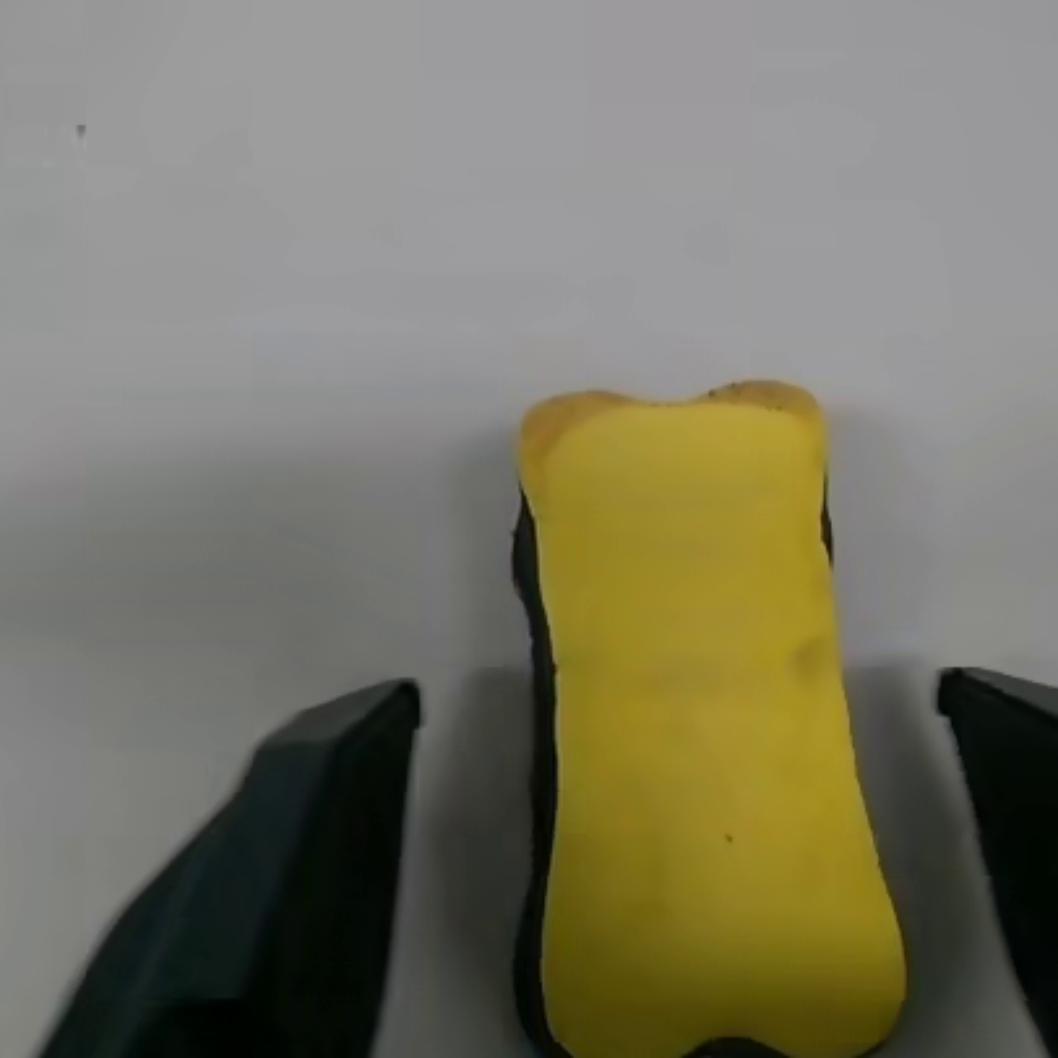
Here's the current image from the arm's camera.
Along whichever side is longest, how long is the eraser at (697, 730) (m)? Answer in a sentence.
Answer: A ruler laid along the eraser at (697, 730) would read about 0.067 m.
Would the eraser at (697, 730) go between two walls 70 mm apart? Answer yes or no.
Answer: Yes
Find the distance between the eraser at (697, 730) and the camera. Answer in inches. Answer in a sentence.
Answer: The depth of the eraser at (697, 730) is 3.9 in.
